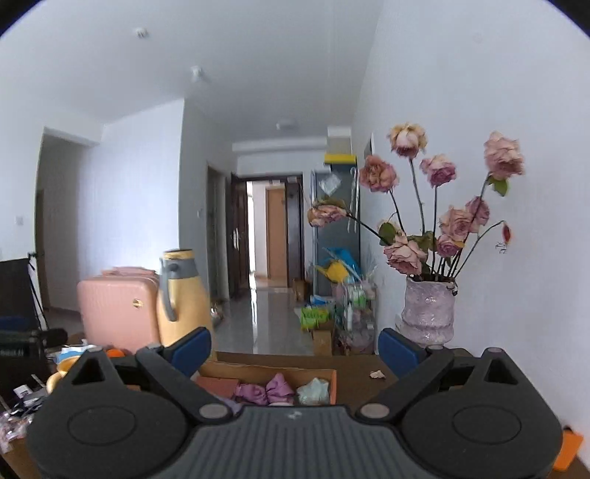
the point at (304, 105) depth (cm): 297.4
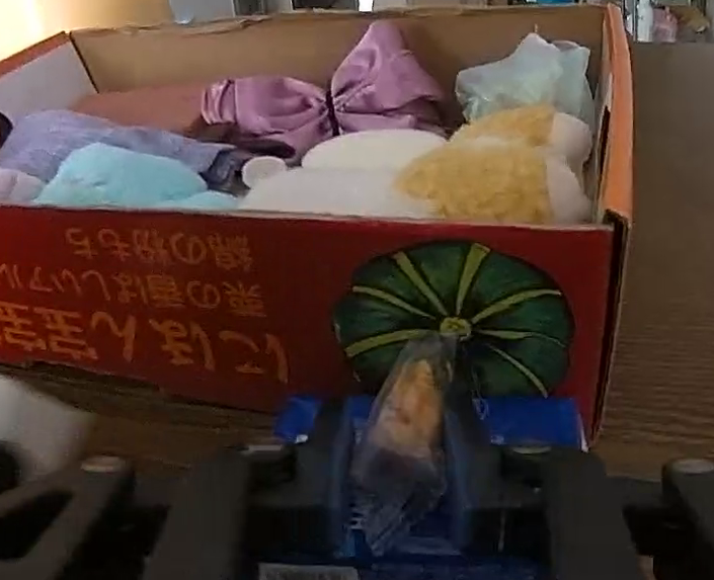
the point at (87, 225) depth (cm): 19.3
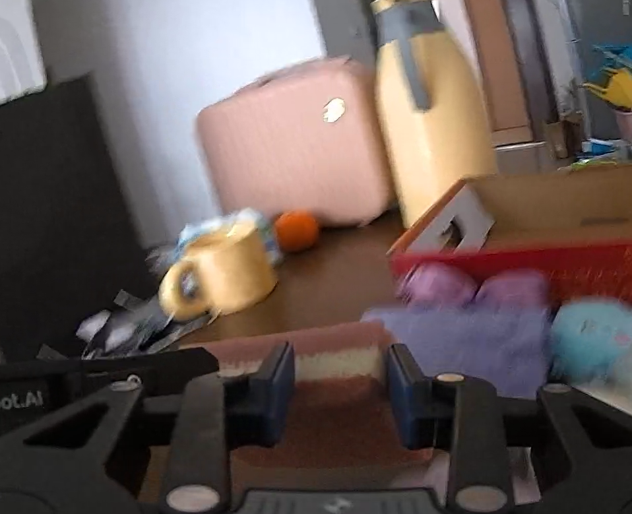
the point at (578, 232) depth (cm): 47.0
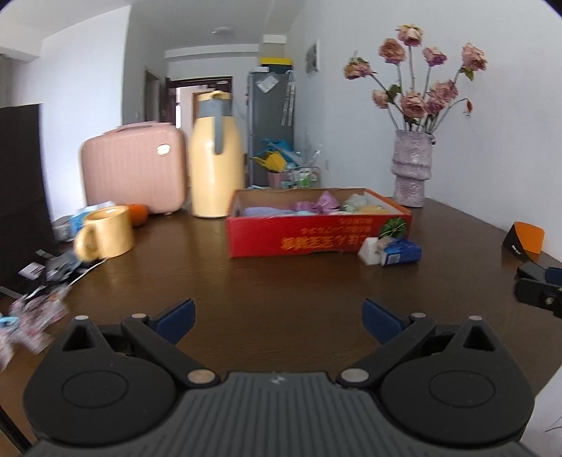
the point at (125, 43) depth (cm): 189.1
